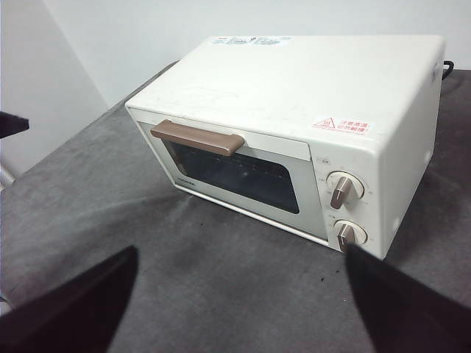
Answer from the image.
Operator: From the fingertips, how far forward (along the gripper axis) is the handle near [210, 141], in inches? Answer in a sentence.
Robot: Measured along the approach axis, the fingertips are short of the handle near [210, 141] by 10.1in.
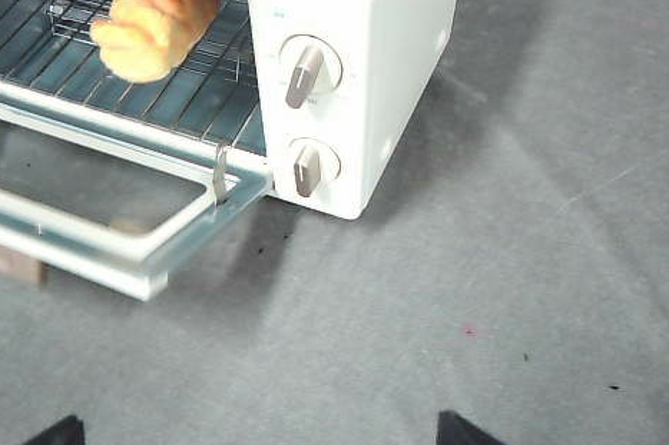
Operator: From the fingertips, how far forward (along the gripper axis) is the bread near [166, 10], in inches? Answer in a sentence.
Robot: Measured along the approach axis, the fingertips are short of the bread near [166, 10] by 13.5in.
